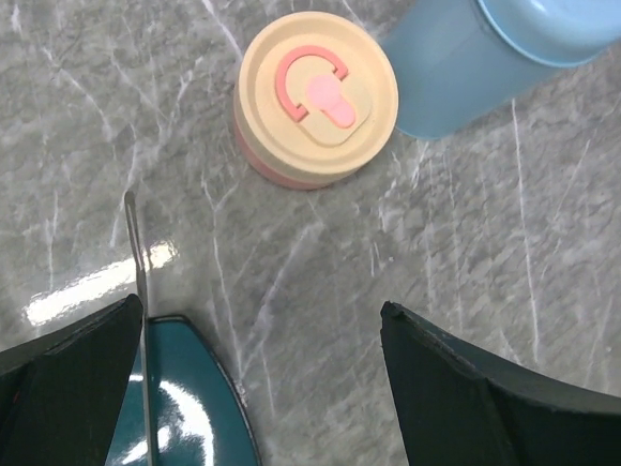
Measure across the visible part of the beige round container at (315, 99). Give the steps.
Actual size ≈ 11.3 cm
Edge pixels: (237, 83), (394, 120)
Size in pixels = √((394 - 237)² + (120 - 83)²) = 161 px
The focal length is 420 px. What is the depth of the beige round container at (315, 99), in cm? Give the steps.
Depth = focal length × actual size / size in pixels = 420 × 11.3 / 161 = 29.5 cm
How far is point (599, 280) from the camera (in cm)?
40.8
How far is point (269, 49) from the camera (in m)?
0.287
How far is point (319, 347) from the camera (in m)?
0.349
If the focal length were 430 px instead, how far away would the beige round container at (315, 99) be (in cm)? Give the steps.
Depth = focal length × actual size / size in pixels = 430 × 11.3 / 161 = 30.2 cm
